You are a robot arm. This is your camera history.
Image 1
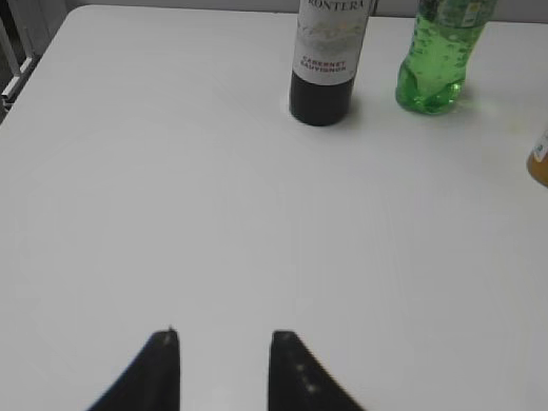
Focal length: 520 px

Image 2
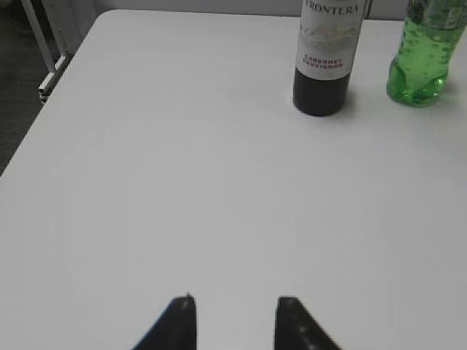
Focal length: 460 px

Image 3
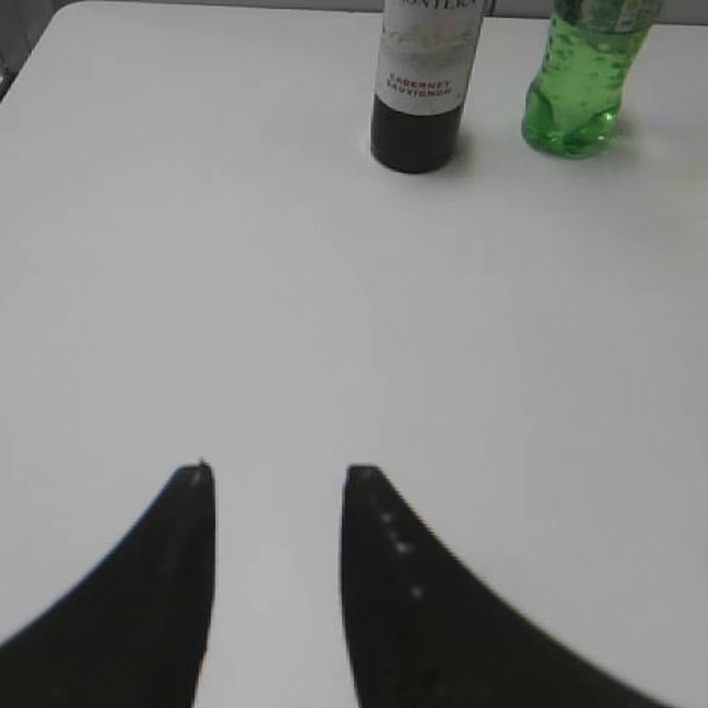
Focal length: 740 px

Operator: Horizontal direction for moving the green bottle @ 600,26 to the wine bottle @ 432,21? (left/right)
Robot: left
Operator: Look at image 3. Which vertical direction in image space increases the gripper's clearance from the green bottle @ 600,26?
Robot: down
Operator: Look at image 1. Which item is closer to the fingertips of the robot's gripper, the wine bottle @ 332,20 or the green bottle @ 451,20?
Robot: the wine bottle
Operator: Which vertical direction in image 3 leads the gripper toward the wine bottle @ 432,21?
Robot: up
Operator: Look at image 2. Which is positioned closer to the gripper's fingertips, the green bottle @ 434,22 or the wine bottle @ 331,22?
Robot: the wine bottle
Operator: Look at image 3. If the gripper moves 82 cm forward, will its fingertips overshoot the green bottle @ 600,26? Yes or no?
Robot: yes
